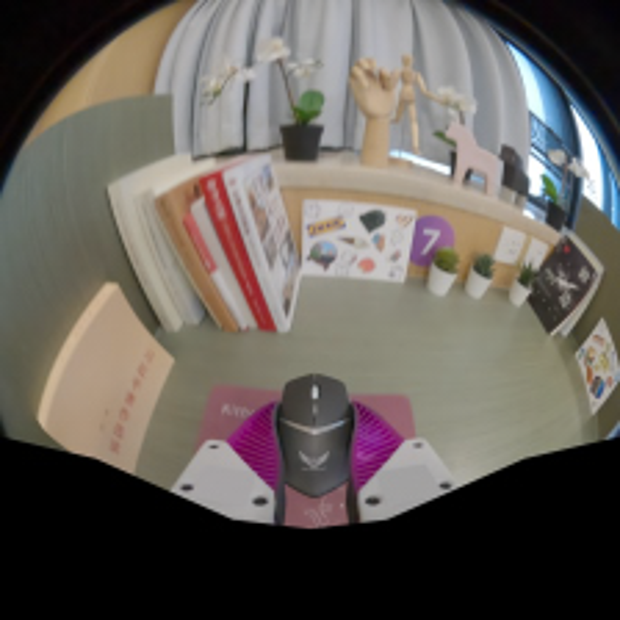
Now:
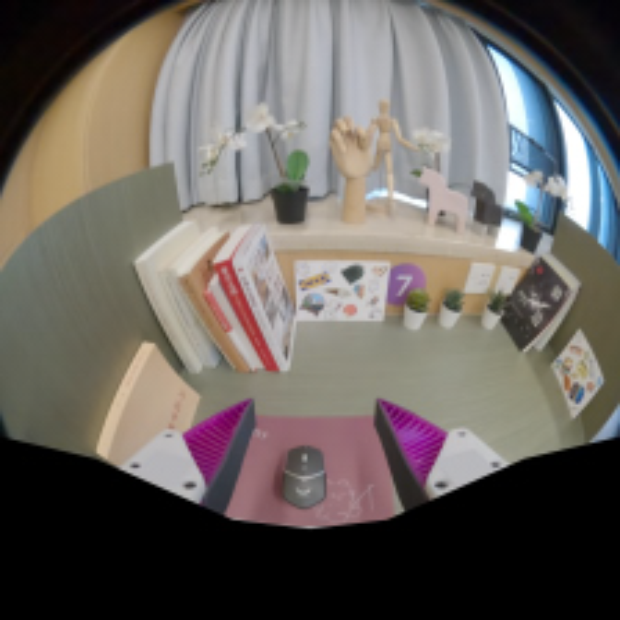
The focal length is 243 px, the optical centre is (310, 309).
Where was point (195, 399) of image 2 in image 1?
[166, 364]
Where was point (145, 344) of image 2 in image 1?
[107, 286]
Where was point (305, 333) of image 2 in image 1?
[312, 289]
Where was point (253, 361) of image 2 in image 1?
[243, 315]
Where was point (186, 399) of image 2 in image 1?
[155, 362]
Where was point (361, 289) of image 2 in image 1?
[381, 240]
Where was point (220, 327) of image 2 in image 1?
[202, 267]
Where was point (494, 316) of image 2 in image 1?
[523, 291]
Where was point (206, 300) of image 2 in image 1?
[186, 227]
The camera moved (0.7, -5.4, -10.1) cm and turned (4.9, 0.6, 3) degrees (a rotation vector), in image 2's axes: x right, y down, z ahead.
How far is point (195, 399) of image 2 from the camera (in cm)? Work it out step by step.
Same point in image 1: (166, 364)
Lens distortion: too large to triangulate
Depth by eye ≈ 40.4 cm
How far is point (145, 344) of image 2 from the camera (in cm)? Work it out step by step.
Same point in image 1: (107, 286)
Lens distortion: too large to triangulate
Depth by eye ≈ 32.5 cm
